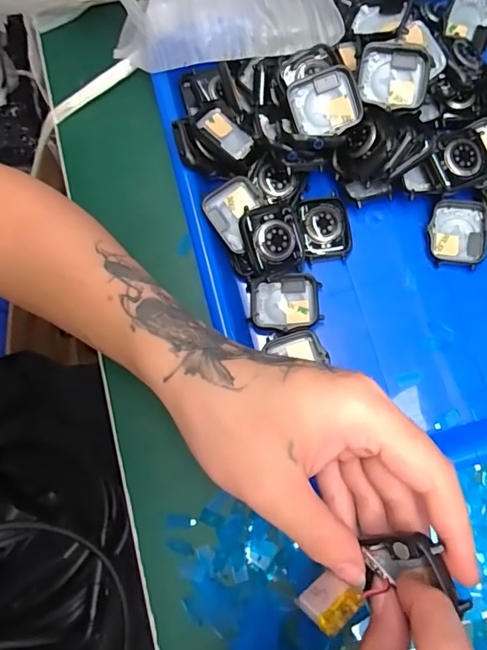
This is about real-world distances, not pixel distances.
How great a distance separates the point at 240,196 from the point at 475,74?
0.178 metres

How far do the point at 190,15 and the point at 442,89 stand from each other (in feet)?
0.557

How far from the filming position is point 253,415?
0.189 meters

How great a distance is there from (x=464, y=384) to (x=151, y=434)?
200 mm

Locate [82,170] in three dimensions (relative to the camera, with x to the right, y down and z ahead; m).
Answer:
(-0.126, -0.124, 0.381)

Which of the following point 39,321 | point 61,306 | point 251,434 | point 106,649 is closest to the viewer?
point 251,434

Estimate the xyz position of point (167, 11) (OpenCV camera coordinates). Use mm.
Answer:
(-48, -204, 302)

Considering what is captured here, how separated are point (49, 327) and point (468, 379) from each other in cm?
78.6

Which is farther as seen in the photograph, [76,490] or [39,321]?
[39,321]

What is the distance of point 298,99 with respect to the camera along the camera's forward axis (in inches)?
11.24

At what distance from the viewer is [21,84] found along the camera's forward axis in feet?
3.179

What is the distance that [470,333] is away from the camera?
29.6cm

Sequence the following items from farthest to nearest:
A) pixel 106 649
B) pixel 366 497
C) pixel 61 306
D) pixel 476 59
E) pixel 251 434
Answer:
pixel 106 649 → pixel 476 59 → pixel 61 306 → pixel 366 497 → pixel 251 434

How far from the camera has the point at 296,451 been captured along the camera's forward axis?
0.187m

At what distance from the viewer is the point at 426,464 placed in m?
0.175

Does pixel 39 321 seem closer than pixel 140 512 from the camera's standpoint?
No

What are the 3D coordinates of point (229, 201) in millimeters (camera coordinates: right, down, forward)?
(-8, -81, 301)

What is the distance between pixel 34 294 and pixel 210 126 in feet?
0.506

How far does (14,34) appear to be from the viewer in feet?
3.051

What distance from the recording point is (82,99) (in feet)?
1.149

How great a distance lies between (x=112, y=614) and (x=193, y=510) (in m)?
0.129

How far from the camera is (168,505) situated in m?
0.294

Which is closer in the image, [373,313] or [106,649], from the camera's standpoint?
[373,313]
